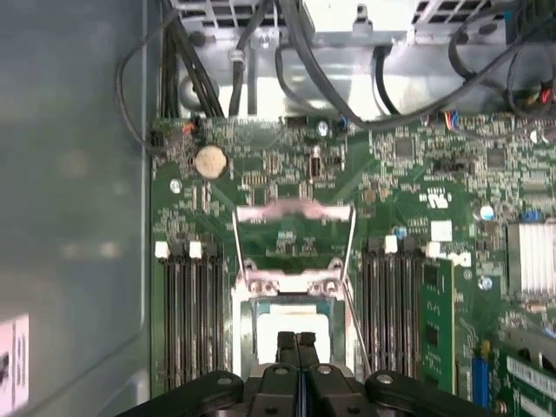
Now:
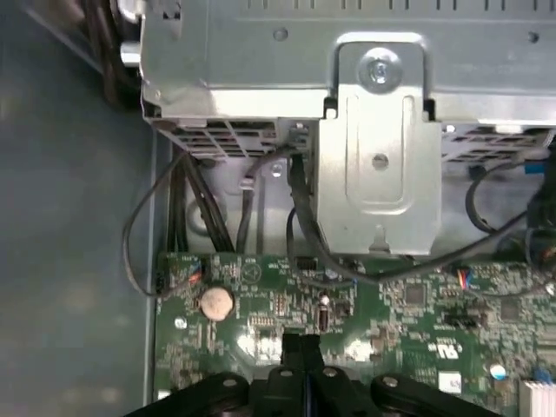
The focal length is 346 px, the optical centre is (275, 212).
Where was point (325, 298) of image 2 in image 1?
[316, 147]
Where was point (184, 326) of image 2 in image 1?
[179, 188]
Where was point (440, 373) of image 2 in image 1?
[432, 223]
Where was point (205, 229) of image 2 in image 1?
[197, 102]
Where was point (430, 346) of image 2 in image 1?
[421, 196]
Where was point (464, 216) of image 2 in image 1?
[448, 79]
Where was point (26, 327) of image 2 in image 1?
[23, 62]
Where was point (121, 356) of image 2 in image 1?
[117, 193]
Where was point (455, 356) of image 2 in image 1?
[445, 205]
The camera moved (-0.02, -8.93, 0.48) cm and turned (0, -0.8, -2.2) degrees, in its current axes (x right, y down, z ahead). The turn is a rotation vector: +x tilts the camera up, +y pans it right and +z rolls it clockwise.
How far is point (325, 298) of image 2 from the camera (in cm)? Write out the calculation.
Match in image 1: (316, 147)
Lens distortion: small
Corrected for the turn = (316, 147) rotated by (0, 0.8, 2.2) degrees = (323, 149)
Parallax in y = 149 − 298 = -149 px
Pixels from centre = 149 − 212 = -63 px
Depth = (focal length × move down − pixels from centre × move ahead) ÷ parallax = (346 × (-8.93) − (-63) × 0.48) ÷ (-149) = (-3089.78 − (-30.24)) ÷ (-149) = -3059.54 ÷ (-149) = 20.5 cm
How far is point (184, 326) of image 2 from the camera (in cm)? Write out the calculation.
Match in image 1: (179, 188)
Lens distortion: small
Corrected for the turn = (179, 188) rotated by (0, 0.8, 2.2) degrees = (185, 185)
Parallax in y = 185 − 326 = -141 px
Pixels from centre = 185 − 212 = -27 px
Depth = (focal length × move down − pixels from centre × move ahead) ÷ parallax = (346 × (-8.93) − (-27) × 0.48) ÷ (-141) = (-3089.78 − (-12.96)) ÷ (-141) = -3076.82 ÷ (-141) = 21.8 cm
